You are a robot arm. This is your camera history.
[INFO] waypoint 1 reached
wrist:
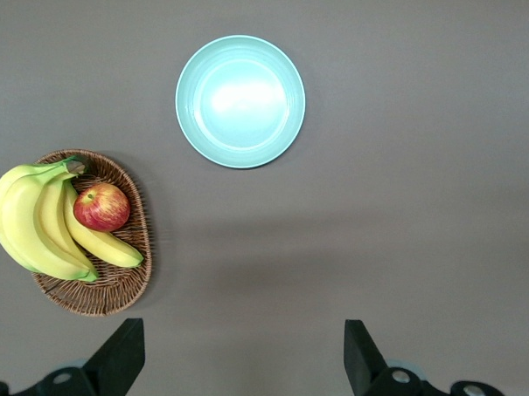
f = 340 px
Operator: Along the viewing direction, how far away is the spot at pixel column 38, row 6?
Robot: 0.523 metres
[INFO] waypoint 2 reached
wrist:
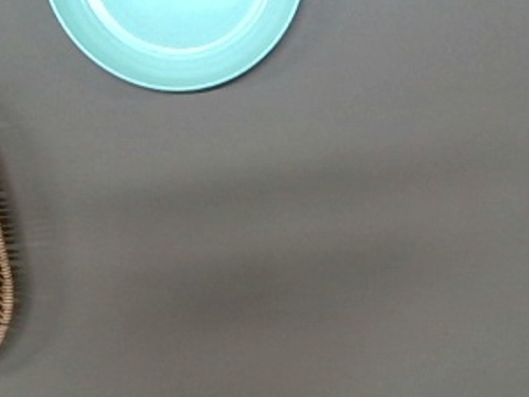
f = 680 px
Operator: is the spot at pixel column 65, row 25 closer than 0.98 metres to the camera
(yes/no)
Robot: yes
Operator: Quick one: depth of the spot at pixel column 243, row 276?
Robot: 0.588 metres
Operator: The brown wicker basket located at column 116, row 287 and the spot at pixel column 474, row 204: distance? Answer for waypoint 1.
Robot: 0.624 metres
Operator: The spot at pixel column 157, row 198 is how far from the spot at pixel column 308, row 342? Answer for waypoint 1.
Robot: 0.367 metres
